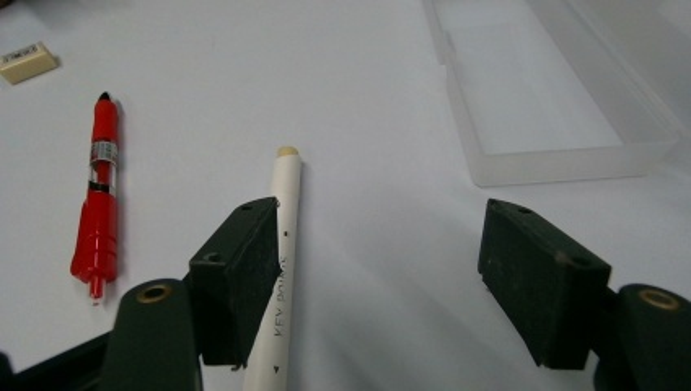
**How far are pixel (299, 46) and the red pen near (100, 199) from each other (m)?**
Around 0.153 m

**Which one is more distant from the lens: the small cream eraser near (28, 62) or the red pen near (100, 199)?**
The small cream eraser

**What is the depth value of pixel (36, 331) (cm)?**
Around 13.5 cm

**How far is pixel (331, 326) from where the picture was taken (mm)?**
Around 121 mm

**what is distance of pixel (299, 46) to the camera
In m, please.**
Around 0.240 m

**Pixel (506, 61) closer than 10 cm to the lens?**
No

